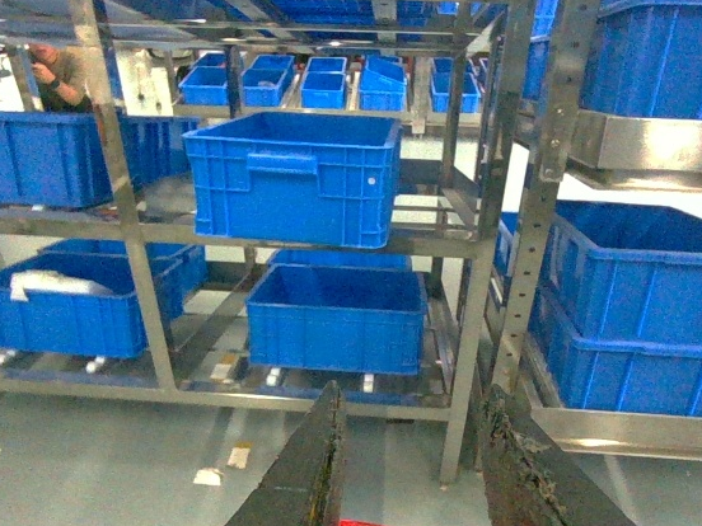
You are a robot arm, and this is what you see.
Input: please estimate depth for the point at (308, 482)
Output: That's 0.2 ft.
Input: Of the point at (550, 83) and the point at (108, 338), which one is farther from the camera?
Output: It's the point at (108, 338).
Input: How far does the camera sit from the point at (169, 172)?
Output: About 4.6 ft from the camera.
